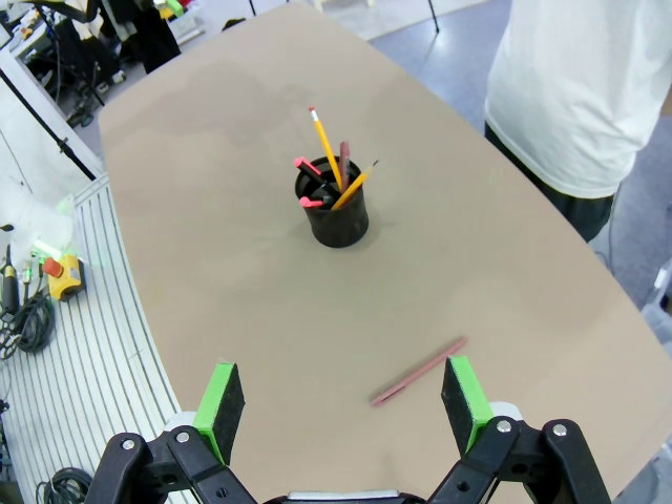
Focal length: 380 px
Depth ordering question: the spot at pixel column 359, row 96 in front of the spot at pixel column 287, row 258 relative to the camera? Return a boolean.
=> False
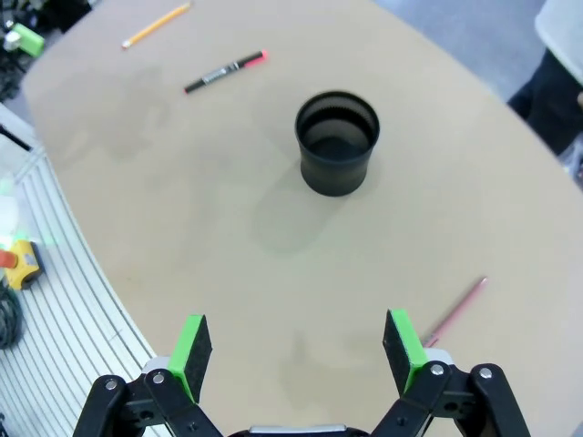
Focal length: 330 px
Depth ordering question: the spot at pixel column 387, row 255 in front of the spot at pixel column 537, row 11 relative to the camera? Return a boolean.
=> True
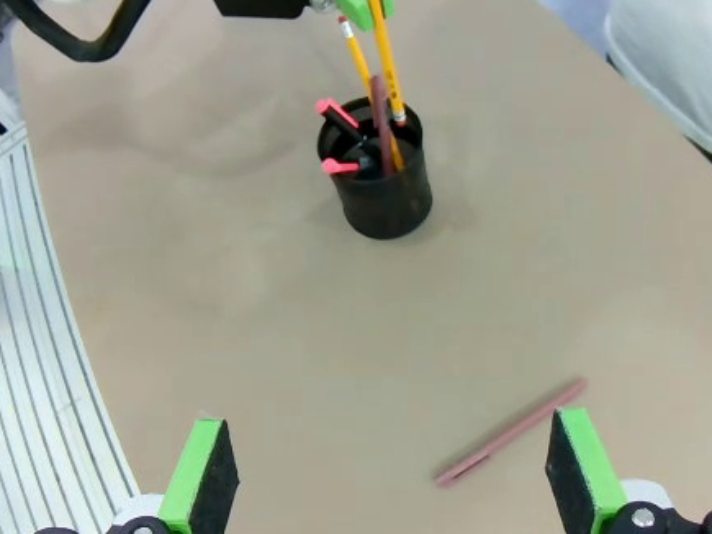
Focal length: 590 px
Depth ordering question: the spot at pixel column 464, row 71 in front of the spot at pixel column 5, row 167 relative to the camera? Return a boolean.
=> True
